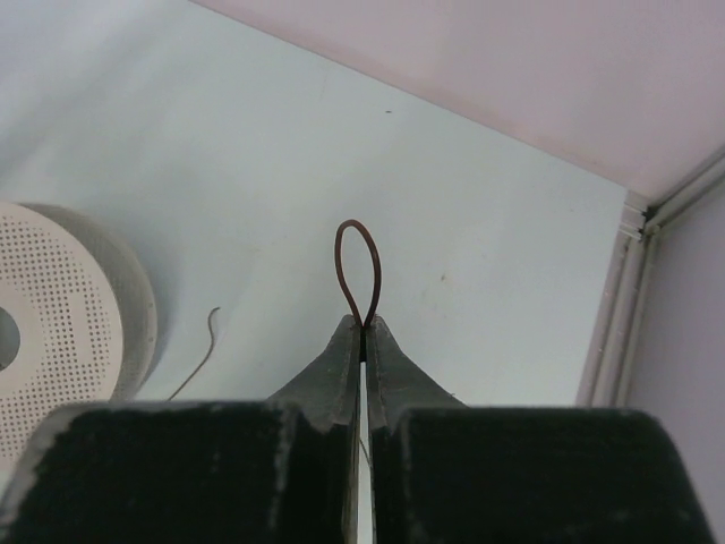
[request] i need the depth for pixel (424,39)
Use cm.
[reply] About 56 cm.
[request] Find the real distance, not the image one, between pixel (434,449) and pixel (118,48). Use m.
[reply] Roughly 0.72 m.
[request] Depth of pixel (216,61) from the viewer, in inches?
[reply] About 24 in from the camera.
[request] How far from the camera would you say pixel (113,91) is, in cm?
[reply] Approximately 56 cm.
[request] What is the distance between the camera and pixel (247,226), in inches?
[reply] Close to 19 in.
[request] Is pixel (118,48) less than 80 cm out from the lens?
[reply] Yes.
